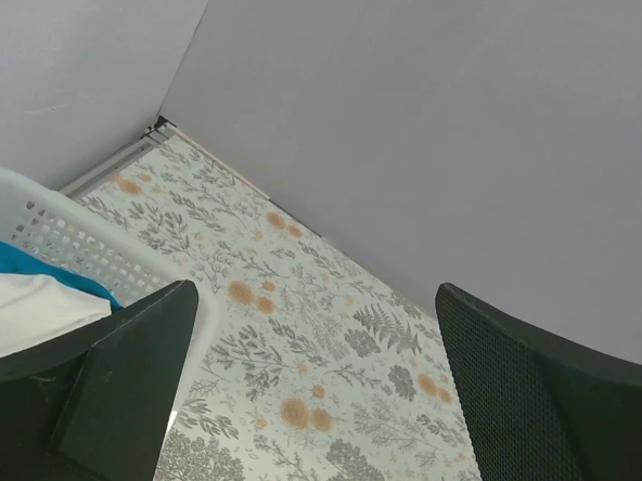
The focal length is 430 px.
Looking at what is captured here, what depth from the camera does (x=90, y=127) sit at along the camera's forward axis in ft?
1.82

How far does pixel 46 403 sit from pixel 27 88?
0.42 metres

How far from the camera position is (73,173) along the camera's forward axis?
1.957 ft

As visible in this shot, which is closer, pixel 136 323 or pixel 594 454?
pixel 594 454

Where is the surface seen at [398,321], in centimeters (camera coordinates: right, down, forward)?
(14.4, 15.0, 79.2)

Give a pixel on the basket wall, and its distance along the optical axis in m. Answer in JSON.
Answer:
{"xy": [81, 250], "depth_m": 0.414}

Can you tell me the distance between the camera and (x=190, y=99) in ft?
2.48

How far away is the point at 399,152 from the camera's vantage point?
2.416ft

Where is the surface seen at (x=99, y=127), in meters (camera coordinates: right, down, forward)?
(-0.307, -0.157, 0.582)

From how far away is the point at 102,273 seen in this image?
423 mm

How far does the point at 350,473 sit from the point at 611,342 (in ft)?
2.16

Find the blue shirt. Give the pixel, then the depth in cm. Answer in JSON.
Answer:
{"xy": [22, 261], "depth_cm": 39.5}

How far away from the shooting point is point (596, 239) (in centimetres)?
75.1

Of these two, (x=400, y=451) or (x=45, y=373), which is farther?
(x=400, y=451)

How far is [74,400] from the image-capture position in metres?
0.08

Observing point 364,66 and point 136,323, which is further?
point 364,66

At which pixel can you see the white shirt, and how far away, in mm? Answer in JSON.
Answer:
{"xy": [27, 308], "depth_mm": 321}

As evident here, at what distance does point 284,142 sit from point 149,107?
237 mm

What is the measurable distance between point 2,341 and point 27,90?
23.0 cm

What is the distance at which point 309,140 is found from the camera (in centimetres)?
75.7
